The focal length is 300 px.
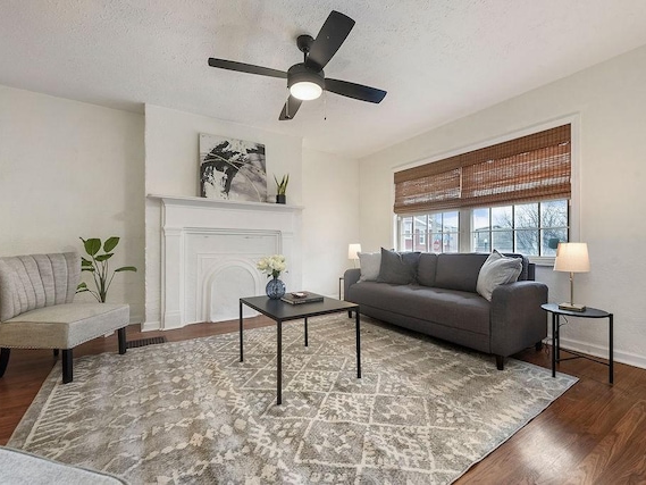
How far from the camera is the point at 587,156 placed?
2688mm

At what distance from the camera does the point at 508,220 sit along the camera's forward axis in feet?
11.1

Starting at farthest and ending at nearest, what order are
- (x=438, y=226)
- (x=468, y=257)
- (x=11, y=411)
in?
(x=438, y=226) > (x=468, y=257) > (x=11, y=411)

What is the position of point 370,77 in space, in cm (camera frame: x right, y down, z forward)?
(45, -155, 286)

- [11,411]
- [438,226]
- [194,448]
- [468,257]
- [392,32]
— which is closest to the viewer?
[194,448]

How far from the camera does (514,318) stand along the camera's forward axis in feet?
7.64

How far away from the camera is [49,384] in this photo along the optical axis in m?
2.11

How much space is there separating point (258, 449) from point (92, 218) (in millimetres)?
3382

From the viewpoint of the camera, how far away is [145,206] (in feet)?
11.7

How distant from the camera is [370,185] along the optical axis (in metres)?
5.31

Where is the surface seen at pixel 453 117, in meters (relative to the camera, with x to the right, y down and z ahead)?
(1.63, -1.56, 3.75)

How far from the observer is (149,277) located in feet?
11.6

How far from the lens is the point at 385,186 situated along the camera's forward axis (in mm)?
5002

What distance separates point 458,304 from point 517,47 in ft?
7.00

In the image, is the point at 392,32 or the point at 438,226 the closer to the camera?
the point at 392,32

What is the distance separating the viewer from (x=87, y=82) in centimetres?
304

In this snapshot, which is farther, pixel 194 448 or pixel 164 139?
pixel 164 139

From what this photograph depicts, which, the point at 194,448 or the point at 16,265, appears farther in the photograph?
the point at 16,265

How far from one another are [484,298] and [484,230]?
4.25ft

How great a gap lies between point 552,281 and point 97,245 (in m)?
4.65

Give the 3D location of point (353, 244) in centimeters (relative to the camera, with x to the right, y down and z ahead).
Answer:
(51, 4, 499)

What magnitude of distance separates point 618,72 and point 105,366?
482 cm

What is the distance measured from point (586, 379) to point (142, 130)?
16.5ft
